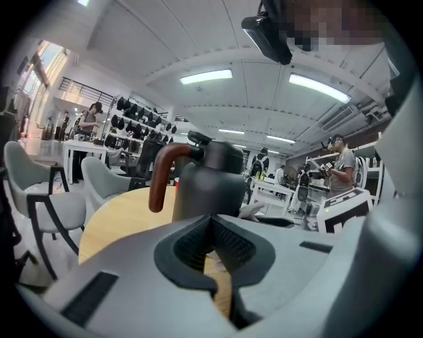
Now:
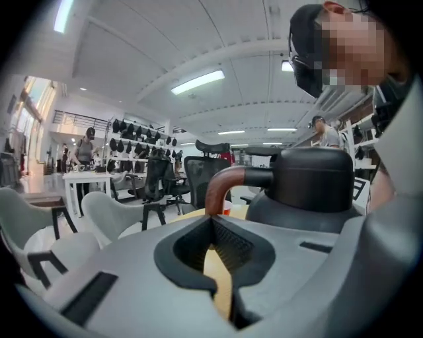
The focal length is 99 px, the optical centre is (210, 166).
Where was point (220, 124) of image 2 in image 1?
[222, 121]
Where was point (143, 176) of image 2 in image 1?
[137, 156]
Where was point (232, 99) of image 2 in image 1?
[237, 99]
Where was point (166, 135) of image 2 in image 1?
[167, 121]
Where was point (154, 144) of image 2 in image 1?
[154, 127]
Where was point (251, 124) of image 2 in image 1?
[252, 127]
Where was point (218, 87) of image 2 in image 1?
[225, 85]
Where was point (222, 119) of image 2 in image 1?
[225, 116]
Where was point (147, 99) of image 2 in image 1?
[155, 83]
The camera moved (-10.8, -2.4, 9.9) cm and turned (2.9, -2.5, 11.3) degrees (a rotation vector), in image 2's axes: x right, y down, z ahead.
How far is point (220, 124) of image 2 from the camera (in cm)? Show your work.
Match in image 1: (222, 121)
Lens distortion: small
Corrected for the turn = (222, 121) rotated by (-2.9, 2.5, -11.3) degrees = (218, 125)
Disparity in x = 218 - 220 = -2 px, too small to triangulate
Estimated depth ≈ 445.6 cm
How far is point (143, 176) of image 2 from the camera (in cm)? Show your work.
Match in image 1: (137, 156)
Lens distortion: too large to triangulate
Estimated depth ≈ 226.0 cm
